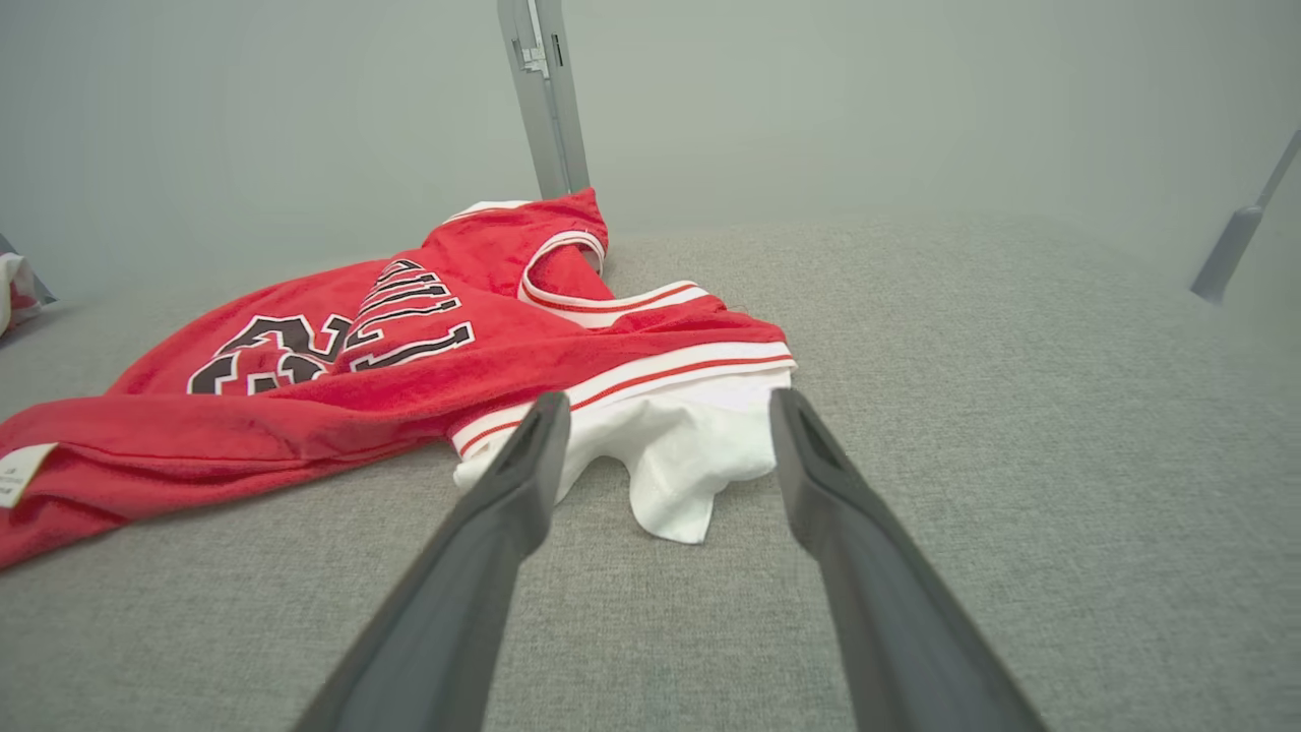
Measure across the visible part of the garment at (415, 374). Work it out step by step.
Real size ≈ 35.9 cm
Edges: (112, 386), (795, 361)
Apparent size = √((795 - 112)² + (386 - 361)²) = 683 px
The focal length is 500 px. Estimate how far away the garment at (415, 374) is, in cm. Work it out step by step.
Distance from the camera = focal length × real size / apparent size = 500 × 35.9 / 683 = 26.3 cm
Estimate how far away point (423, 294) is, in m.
0.278
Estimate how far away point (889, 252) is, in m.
0.355
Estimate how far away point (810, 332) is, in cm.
27.8
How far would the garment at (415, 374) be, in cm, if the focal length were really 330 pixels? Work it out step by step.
Distance from the camera = focal length × real size / apparent size = 330 × 35.9 / 683 = 17.3 cm
